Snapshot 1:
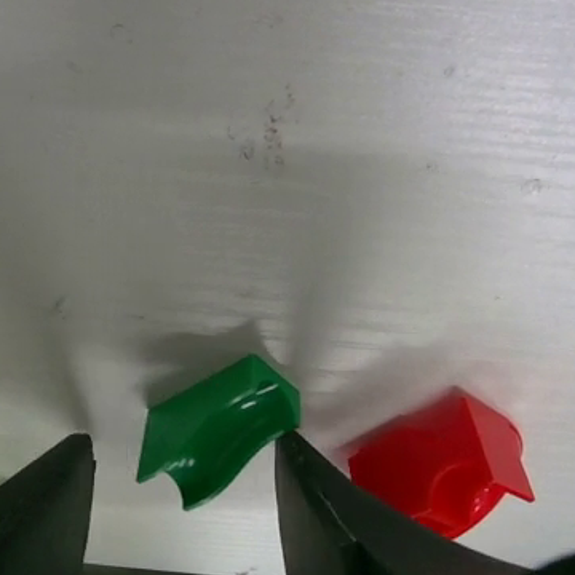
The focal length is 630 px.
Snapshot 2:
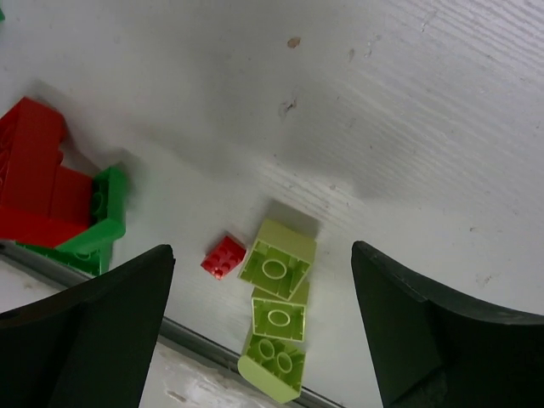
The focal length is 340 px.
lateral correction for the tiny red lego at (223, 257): Left by 2.5 cm.
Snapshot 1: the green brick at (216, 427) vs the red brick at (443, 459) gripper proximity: The green brick.
